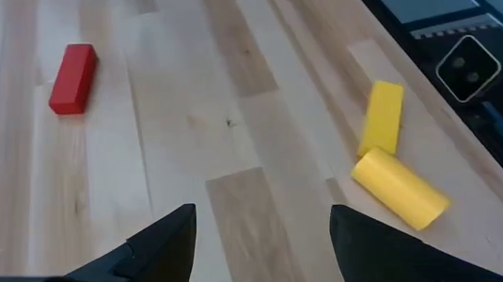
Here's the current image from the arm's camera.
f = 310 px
For the yellow block near (x=400, y=190) to have a smaller x coordinate than the red block near (x=79, y=61), which way must the x-axis increase across the image: right or left?
Answer: left
Explaining to a person looking back at the camera: is the yellow block near (x=400, y=190) on their right or left relative to the red block near (x=79, y=61)?
Answer: left
